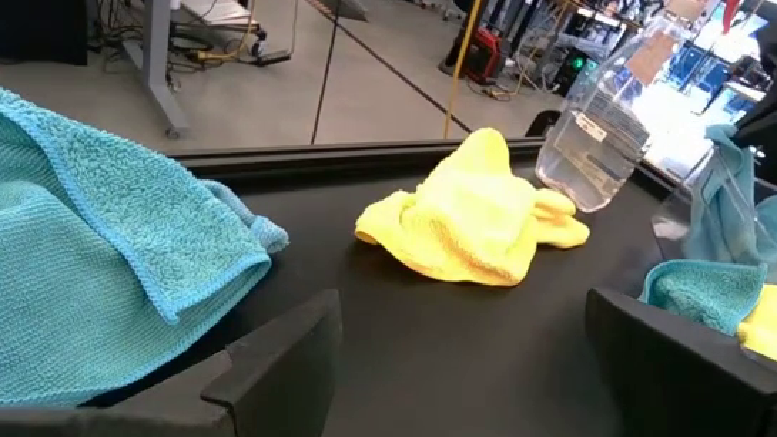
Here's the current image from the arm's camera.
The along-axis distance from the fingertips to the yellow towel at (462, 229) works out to 0.22 metres.
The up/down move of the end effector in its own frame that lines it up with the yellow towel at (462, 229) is 0.05 metres down.
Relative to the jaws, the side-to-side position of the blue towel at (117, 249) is 0.14 metres left.
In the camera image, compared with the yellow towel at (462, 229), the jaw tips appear lower.
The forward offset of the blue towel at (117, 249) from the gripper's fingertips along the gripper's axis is 0.09 metres.
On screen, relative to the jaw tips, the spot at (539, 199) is higher.
